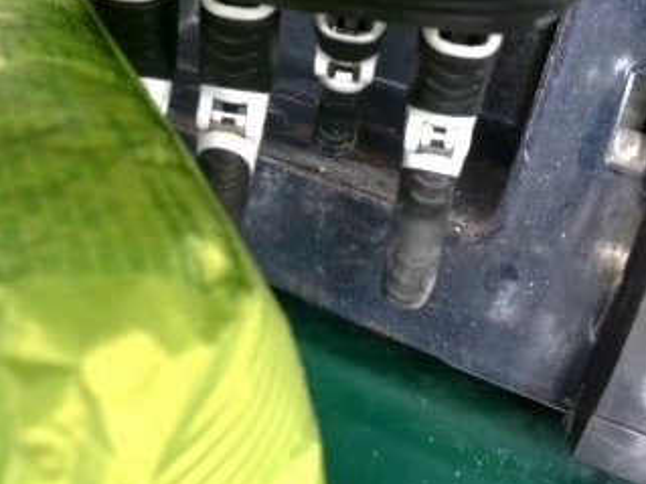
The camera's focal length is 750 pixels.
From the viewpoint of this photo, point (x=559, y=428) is 21.4 centimetres away.
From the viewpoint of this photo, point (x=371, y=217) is 20.6 centimetres away.
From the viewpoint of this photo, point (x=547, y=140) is 18.7 centimetres away.
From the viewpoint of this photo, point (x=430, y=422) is 19.6 centimetres away.
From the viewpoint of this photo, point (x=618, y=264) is 18.4 centimetres away.
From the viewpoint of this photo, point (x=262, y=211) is 21.7 centimetres away.
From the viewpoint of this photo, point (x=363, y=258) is 20.7 centimetres away.
